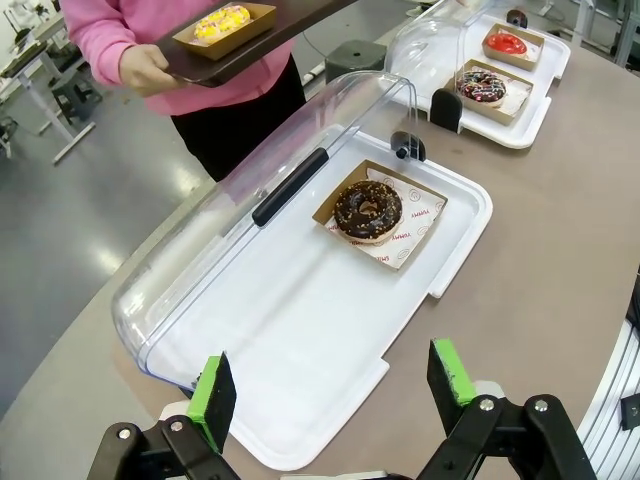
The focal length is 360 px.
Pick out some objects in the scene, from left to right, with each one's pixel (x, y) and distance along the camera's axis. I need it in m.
gray stool: [75, 96], 2.506 m
clear plastic cover: [207, 243], 0.311 m
white plastic tray: [305, 322], 0.453 m
brown cardboard box: [324, 213], 0.504 m
gray stool: [353, 55], 1.594 m
chocolate donut: [368, 211], 0.491 m
clear plastic cover: [430, 51], 0.503 m
white plastic tray: [434, 74], 0.547 m
chocolate donut: [486, 87], 0.558 m
brown cardboard box: [495, 114], 0.542 m
red donut: [507, 43], 0.633 m
brown cardboard box: [524, 64], 0.611 m

